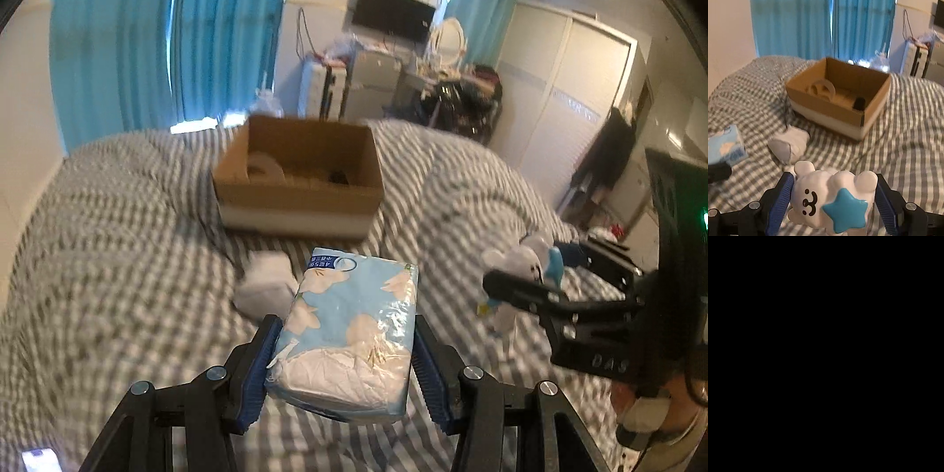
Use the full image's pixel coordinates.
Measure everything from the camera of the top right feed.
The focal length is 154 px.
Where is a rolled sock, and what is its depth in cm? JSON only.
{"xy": [789, 144], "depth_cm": 31.8}
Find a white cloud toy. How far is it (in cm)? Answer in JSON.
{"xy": [830, 202], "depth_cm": 8.8}
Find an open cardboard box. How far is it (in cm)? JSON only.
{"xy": [840, 94], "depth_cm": 48.5}
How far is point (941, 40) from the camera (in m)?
1.283
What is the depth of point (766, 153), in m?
0.330
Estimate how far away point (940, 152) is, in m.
0.234
